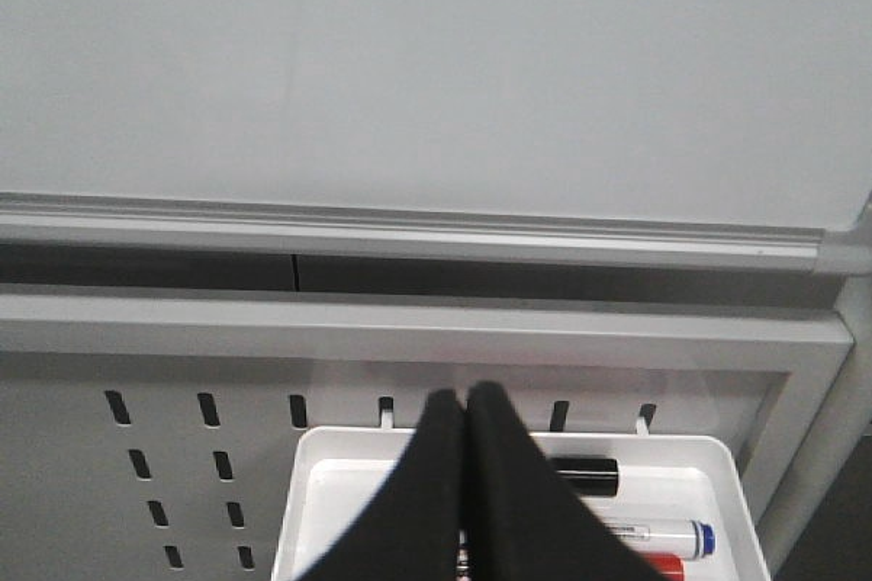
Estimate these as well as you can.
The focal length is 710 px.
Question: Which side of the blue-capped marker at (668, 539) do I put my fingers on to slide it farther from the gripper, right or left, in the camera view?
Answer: left

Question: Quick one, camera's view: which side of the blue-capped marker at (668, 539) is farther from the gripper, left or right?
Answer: right

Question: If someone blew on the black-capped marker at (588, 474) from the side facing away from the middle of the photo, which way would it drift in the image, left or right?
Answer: left

